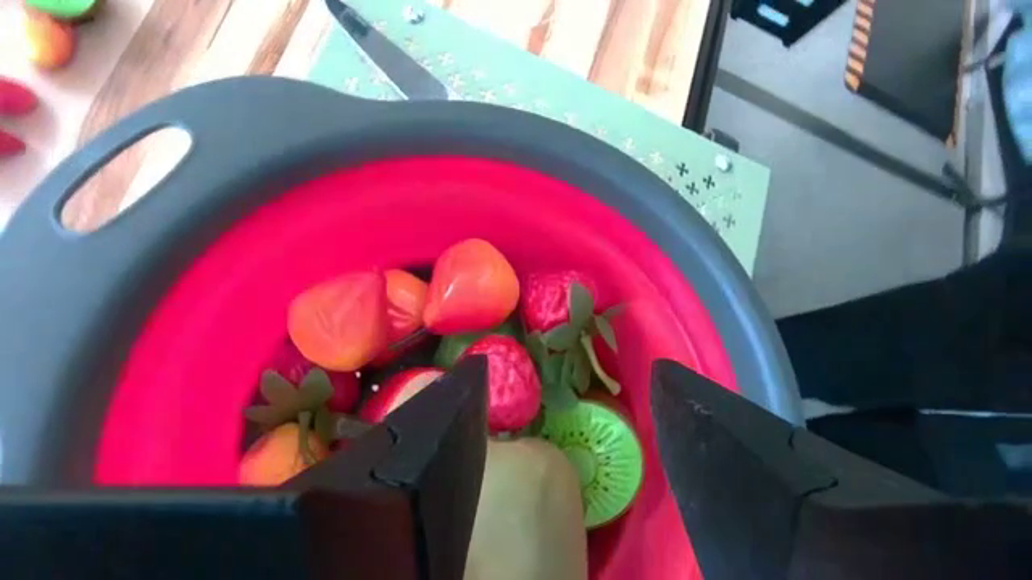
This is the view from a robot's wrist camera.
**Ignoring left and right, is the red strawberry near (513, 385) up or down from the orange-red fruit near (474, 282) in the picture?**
down

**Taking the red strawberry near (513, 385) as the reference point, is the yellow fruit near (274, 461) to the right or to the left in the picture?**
left

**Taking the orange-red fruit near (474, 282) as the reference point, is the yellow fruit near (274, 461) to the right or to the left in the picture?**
left

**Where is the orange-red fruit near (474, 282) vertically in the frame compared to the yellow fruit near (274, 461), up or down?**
up

